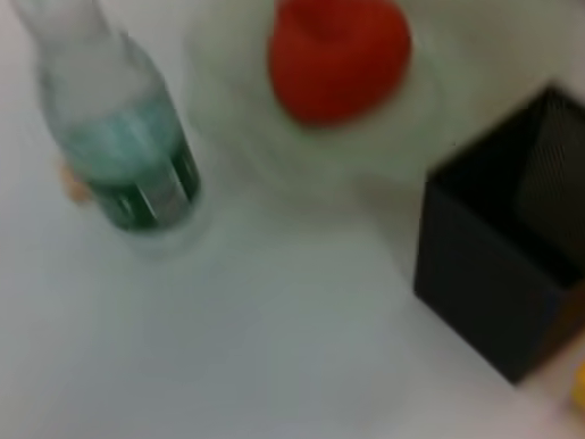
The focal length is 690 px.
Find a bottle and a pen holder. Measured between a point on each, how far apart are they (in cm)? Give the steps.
Bottle: pixel (117, 147), depth ≈ 32.1 cm
Pen holder: pixel (504, 262), depth ≈ 26.4 cm
Gap across the image ≈ 16.8 cm
Depth gap = 32.1 - 26.4 = 5.7 cm
Distance = sqrt(gap across the image^2 + depth gap^2) = sqrt(16.8^2 + 5.7^2) = 17.7 cm
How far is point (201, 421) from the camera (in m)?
0.343
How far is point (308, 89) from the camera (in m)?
0.390
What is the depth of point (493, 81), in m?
0.403
